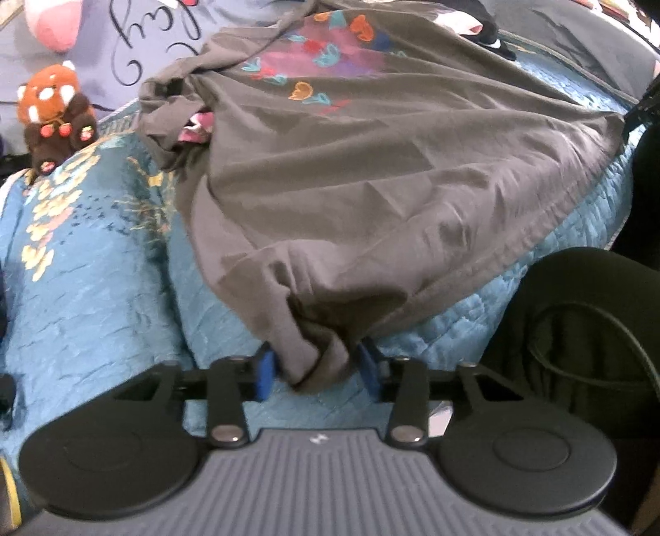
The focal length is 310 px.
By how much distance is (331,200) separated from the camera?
0.20 meters

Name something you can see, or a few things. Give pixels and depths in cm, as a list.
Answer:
- grey printed T-shirt (370, 174): 21.3 cm

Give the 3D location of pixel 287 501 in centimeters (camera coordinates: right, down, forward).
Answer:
(-0.5, 4.0, 4.2)

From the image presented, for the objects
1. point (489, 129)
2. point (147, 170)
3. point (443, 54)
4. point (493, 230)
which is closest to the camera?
point (493, 230)

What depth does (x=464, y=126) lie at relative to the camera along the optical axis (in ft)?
0.69

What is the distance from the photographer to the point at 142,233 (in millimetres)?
304

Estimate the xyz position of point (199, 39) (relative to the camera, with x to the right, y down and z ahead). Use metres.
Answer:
(-0.281, -0.539, 0.533)

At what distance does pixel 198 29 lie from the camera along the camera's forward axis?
0.52 metres

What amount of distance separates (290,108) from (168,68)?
0.19 m

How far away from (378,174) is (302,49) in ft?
0.92

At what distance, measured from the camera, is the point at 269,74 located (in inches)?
13.39

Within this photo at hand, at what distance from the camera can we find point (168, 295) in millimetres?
257

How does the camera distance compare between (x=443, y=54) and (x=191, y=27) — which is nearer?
(x=443, y=54)

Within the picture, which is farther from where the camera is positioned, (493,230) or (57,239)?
(57,239)

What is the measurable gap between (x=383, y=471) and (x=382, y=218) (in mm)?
158

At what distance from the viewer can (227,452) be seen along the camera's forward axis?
0.05 metres

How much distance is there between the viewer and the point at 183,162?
0.30m

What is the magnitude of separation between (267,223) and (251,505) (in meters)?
0.19
